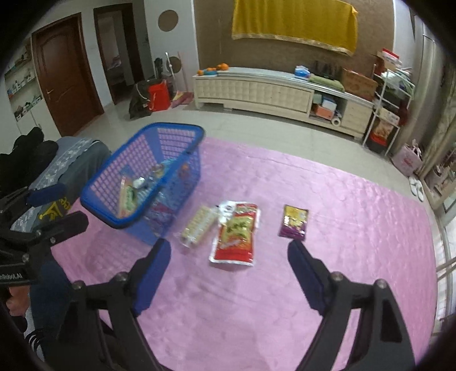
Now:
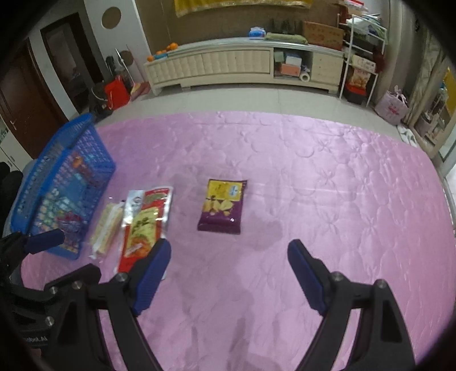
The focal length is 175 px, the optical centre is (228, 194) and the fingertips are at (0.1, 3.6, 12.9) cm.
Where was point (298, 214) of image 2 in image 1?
[336, 235]
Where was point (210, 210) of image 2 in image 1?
[288, 225]
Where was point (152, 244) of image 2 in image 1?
[249, 241]
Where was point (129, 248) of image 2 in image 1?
[225, 242]
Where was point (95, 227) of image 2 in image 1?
[188, 222]
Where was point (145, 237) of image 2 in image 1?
[244, 236]
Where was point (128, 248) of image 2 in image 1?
[224, 242]
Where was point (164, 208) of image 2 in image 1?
[255, 218]
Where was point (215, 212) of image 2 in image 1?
[291, 226]
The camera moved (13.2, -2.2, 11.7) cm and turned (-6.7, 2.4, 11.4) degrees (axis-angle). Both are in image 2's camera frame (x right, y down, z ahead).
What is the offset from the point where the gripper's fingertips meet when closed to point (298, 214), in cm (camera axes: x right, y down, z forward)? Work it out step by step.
In image 1: (336, 235)
Lens distortion: too large to triangulate
Estimated depth ≈ 21.0 cm
Right of the camera ≈ 8.9 cm
Down from the camera ≈ 2.6 cm
From the fingertips = (right, down, depth) - fingertips = (8.9, 2.6, 21.0) - (0.1, 3.6, 12.9) = (8.8, -1.0, 8.1) cm
Between the fingers? no
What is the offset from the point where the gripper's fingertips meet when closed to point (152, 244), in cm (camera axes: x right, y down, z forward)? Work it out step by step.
In image 1: (249, 241)
Lens distortion: too large to triangulate
Estimated depth ≈ 19.9 cm
Right of the camera ≈ -9.6 cm
Down from the camera ≈ 6.3 cm
From the fingertips = (right, down, depth) - fingertips = (-9.6, 6.3, 19.9) - (0.1, 3.6, 12.9) = (-9.7, 2.7, 7.0) cm
Between the fingers? no
